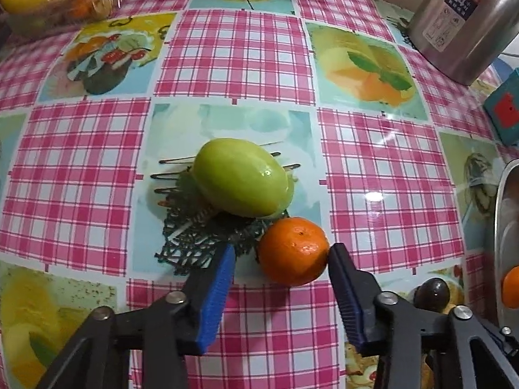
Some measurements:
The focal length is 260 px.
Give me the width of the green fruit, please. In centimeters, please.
3.9
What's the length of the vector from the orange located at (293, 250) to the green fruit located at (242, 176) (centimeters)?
4.3
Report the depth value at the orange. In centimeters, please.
12.0
